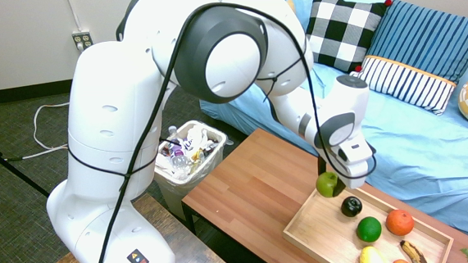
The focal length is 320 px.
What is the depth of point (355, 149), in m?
0.76
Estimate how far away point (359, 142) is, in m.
0.77
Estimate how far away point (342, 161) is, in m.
0.81
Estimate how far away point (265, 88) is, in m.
0.53
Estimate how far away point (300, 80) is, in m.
0.52
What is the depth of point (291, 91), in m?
0.53
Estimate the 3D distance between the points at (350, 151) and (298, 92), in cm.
18.5
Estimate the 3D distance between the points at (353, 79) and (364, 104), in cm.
6.3
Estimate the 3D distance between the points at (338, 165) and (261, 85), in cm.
40.3
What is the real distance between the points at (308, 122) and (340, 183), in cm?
26.3
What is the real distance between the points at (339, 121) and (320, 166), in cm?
28.9
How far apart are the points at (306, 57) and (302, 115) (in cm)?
22.1
